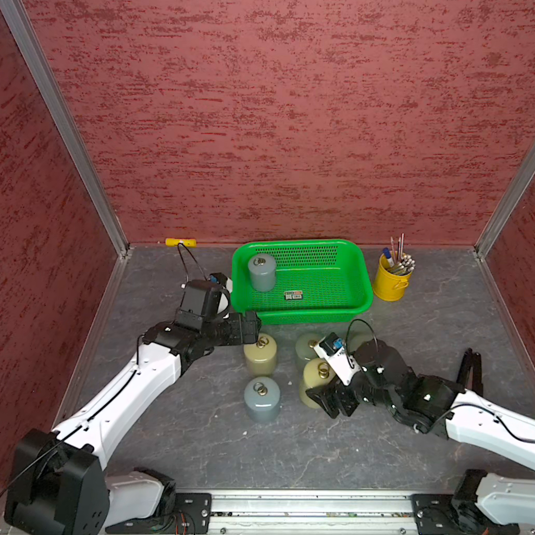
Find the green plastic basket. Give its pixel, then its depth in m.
(319, 281), 1.144 m
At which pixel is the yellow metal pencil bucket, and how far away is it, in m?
(390, 286), 1.048 m
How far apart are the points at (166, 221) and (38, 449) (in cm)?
87.9
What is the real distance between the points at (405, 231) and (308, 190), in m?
0.358
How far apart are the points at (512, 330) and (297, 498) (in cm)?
77.5
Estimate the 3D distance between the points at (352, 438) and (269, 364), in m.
0.253
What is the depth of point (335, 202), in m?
1.132
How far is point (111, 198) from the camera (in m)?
1.128
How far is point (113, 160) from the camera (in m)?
1.030
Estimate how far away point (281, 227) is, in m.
1.213
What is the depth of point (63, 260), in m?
0.953
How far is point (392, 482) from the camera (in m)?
0.797
